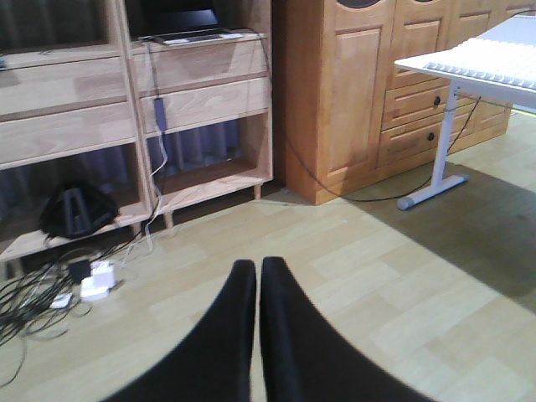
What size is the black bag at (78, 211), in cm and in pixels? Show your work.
Physical span ≈ 22.4 cm
Opposite edges: (78, 180), (78, 238)
Span in pixels = 238 - 180 = 58 px
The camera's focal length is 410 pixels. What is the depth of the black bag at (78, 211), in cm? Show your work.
Depth = focal length × physical span / span in pixels = 410 × 22.4 / 58 = 158.3 cm
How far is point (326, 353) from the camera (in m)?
0.072
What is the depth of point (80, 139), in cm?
145.5
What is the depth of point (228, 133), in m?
2.192
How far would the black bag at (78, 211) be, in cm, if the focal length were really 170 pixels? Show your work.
Depth = focal length × physical span / span in pixels = 170 × 22.4 / 58 = 65.7 cm
